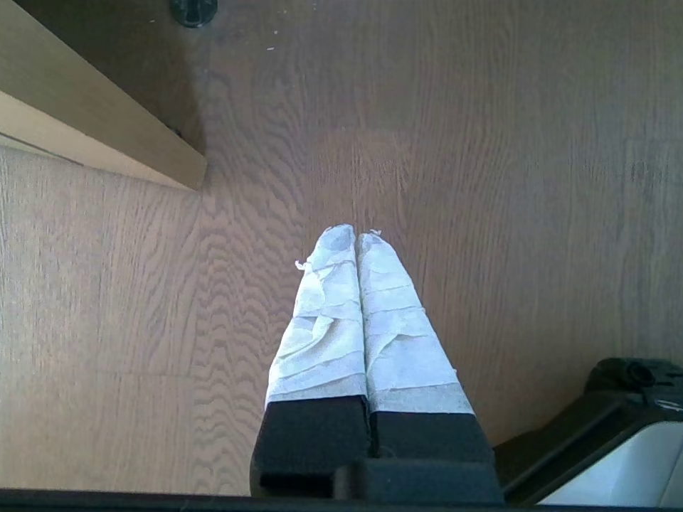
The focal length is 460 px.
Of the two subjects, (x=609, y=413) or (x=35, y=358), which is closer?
(x=609, y=413)

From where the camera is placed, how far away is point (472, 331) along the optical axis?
60.3cm

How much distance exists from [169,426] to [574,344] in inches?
20.85

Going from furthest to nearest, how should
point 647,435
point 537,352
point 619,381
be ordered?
point 537,352 > point 619,381 > point 647,435

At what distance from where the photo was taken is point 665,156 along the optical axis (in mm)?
618

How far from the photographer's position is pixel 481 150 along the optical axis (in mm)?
609

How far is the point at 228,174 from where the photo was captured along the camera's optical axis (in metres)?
0.590

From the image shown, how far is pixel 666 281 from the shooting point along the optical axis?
61.5cm

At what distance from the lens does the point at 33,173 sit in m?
0.569

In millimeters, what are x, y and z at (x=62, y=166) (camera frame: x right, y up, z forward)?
(-358, 116, 569)

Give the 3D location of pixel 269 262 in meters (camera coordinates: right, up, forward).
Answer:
(-0.092, -0.009, 0.590)

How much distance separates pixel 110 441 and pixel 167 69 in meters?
0.491

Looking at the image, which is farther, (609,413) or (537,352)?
(537,352)

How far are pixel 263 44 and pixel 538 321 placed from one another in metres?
0.502

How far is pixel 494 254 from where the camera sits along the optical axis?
23.88 inches

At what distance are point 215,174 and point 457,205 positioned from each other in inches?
12.32

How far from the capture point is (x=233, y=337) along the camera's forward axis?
22.98 inches
